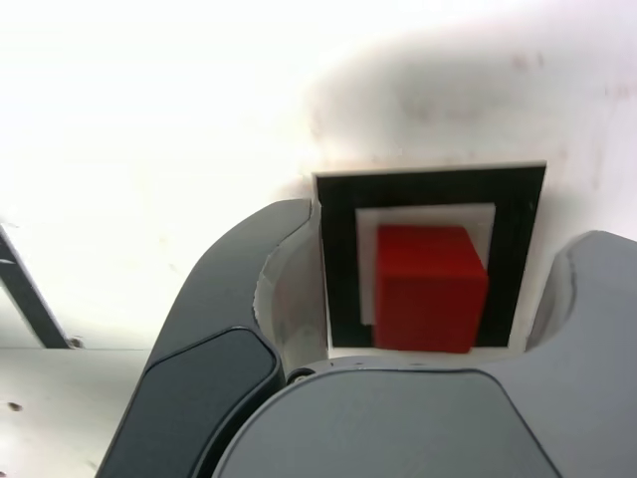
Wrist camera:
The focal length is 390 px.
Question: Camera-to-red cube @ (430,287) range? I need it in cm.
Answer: about 15.0 centimetres

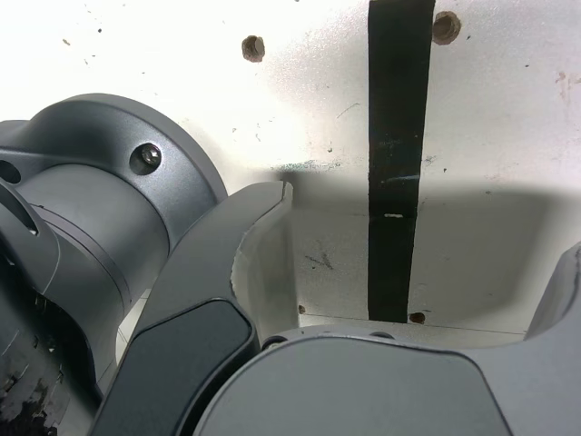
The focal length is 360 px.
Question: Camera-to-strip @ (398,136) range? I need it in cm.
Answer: about 13.3 centimetres

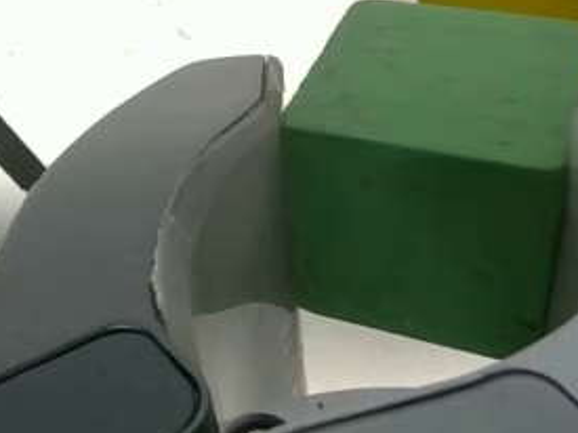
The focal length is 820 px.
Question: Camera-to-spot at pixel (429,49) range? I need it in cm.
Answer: about 11.9 centimetres

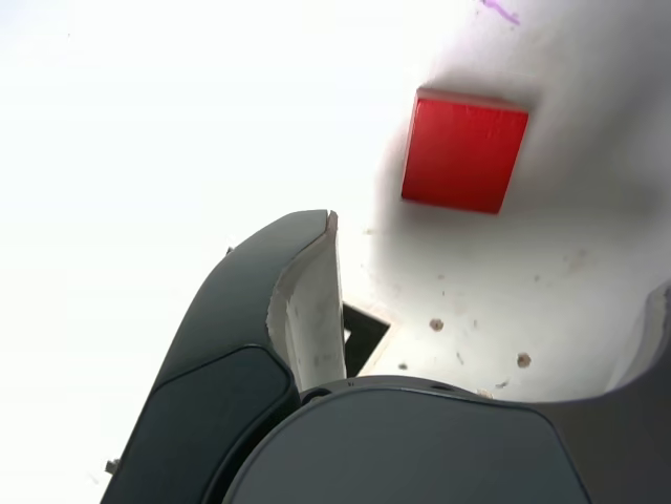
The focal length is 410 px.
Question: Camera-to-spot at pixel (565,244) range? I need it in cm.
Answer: about 20.3 centimetres

